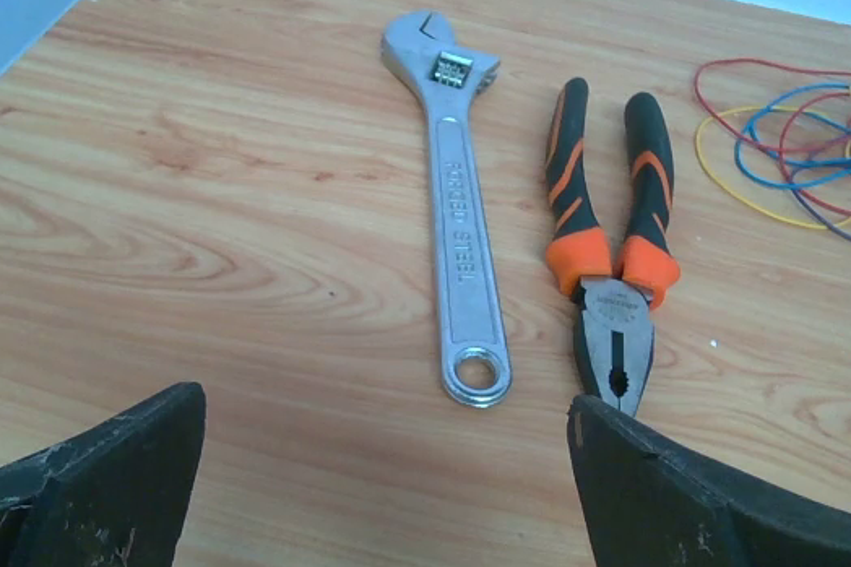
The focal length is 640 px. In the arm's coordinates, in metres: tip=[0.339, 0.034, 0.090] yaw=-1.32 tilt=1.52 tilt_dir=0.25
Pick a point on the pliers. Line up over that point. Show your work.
Pliers: at (616, 299)
Going straight down, the gripper lands at: (370, 520)
Gap right in the picture ≈ 0.094 m
Gap up in the picture ≈ 0.087 m
Picture right, in the arm's axes = (cos(yaw), sin(yaw)) = (cos(-1.32), sin(-1.32)) = (0.248, -0.969)
Picture up, in the arm's axes = (-sin(yaw), cos(yaw)) = (0.969, 0.248)
Move = gap right × picture right + gap up × picture up = 0.094 × (0.248, -0.969) + 0.087 × (0.969, 0.248) = (0.108, -0.070) m
Target = tip + move = (0.339, 0.034) + (0.108, -0.070) = (0.447, -0.036) m
Length of the move = √(0.108² + (-0.070)²) = 0.129 m
Lined up before the move (within 0.02 m)? 0.129 ≥ 0.02, so no
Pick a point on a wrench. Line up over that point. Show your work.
Wrench: at (444, 72)
Going straight down, the gripper lands at: (370, 520)
Gap right in the picture ≈ 0.029 m
Gap up in the picture ≈ 0.236 m
Picture right, in the arm's axes = (cos(yaw), sin(yaw)) = (cos(-1.32), sin(-1.32)) = (0.248, -0.969)
Picture up, in the arm's axes = (-sin(yaw), cos(yaw)) = (0.969, 0.248)
Move = gap right × picture right + gap up × picture up = 0.029 × (0.248, -0.969) + 0.236 × (0.969, 0.248) = (0.236, 0.030) m
Target = tip + move = (0.339, 0.034) + (0.236, 0.030) = (0.575, 0.064) m
Length of the move = √(0.236² + 0.030²) = 0.238 m
Lined up before the move (within 0.02 m)? 0.238 ≥ 0.02, so no
